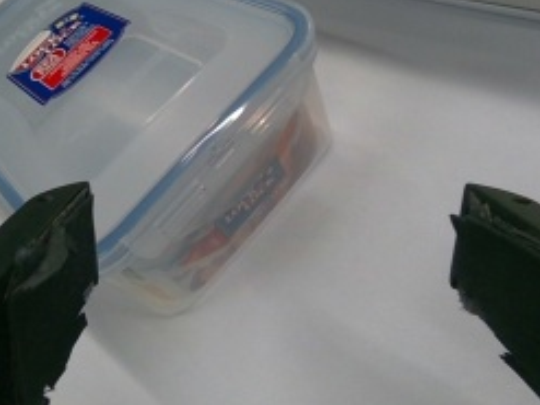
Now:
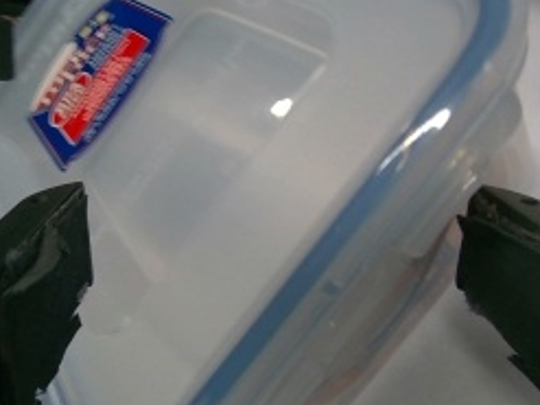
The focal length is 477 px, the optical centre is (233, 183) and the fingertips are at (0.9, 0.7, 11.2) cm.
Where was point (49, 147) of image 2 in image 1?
[30, 93]
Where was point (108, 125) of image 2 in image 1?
[79, 80]
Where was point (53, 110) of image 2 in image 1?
[32, 70]
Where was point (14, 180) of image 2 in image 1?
out of view
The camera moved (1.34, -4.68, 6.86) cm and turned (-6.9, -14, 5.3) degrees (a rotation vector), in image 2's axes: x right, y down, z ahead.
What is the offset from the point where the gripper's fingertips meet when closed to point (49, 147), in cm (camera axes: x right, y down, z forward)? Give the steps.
In image 1: (30, 93)
Lens distortion: small
With the camera's turn undone = (30, 93) rotated by (6.9, 14, -5.3) degrees = (144, 54)
Disparity in x = 144 − 49 = 95 px
Pixels from centre = 144 − 233 = -89 px
Depth = (focal length × move right − pixels from centre × move ahead) / disparity = (477 × 1.34 − (-89) × 6.86) / 95 = (639.18 − (-610.54)) / 95 = 1249.72 / 95 = 13.2 cm
Right of the camera = (x − centre x) × depth / focal length = (49 − 233) × 13.2 / 477 = -5.1 cm
Down from the camera = (y − centre y) × depth / focal length = (147 − 183) × 13.2 / 477 = -1.0 cm
Offset = (right, down, depth) − fingertips = (-5.1, -1.0, 13.2) − (0.9, 0.7, 11.2) = (-6.0, -1.7, 2.0) cm
Between the fingers? no
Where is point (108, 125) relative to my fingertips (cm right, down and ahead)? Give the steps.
In image 1: (79, 80)
Lens distortion: small
With the camera's turn undone = (79, 80) rotated by (6.9, 14, -5.3) degrees = (187, 34)
Disparity in y = 34 − 125 = -91 px
Pixels from centre = 34 − 183 = -149 px
Depth = (focal length × move down − pixels from centre × move ahead) / disparity = (477 × (-4.68) − (-149) × 6.86) / (-91) = (-2232.36 − (-1022.14)) / (-91) = -1210.22 / (-91) = 13.3 cm
Right of the camera = (x − centre x) × depth / focal length = (108 − 233) × 13.3 / 477 = -3.5 cm
Down from the camera = (y − centre y) × depth / focal length = (125 − 183) × 13.3 / 477 = -1.6 cm
Offset = (right, down, depth) − fingertips = (-3.5, -1.6, 13.3) − (0.9, 0.7, 11.2) = (-4.4, -2.3, 2.1) cm
Between the fingers? no
